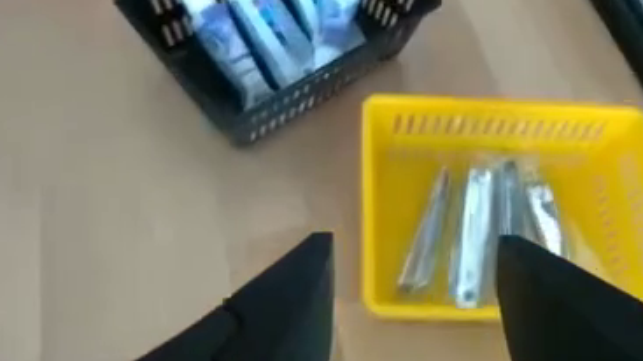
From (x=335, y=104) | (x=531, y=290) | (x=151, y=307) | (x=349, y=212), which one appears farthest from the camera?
(x=335, y=104)

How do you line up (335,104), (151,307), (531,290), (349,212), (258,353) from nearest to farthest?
(258,353), (531,290), (151,307), (349,212), (335,104)

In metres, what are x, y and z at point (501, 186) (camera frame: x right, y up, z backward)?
(0.102, -0.003, -0.312)

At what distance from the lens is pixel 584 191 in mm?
320

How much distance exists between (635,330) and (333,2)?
0.291 metres

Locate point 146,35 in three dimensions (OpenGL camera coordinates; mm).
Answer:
(-92, 77, -306)

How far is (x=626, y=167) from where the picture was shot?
0.962 feet

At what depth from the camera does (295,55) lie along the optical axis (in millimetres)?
339

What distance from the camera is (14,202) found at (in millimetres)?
320

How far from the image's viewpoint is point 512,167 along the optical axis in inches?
12.50

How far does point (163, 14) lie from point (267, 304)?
0.304 m

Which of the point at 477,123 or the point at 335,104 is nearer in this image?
the point at 477,123

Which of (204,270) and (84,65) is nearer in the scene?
(204,270)

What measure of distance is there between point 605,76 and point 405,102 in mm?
174

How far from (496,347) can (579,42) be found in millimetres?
225

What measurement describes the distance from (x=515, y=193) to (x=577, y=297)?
0.817 ft

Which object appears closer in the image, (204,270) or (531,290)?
(531,290)

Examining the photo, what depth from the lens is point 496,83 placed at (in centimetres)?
36.5

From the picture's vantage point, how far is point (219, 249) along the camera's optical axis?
0.311m

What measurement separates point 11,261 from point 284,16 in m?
0.198

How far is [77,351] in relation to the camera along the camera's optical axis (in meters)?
0.286

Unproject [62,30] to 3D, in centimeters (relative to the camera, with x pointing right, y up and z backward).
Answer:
(-16.6, 9.7, -37.6)

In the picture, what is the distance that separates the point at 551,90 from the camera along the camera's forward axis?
364 millimetres
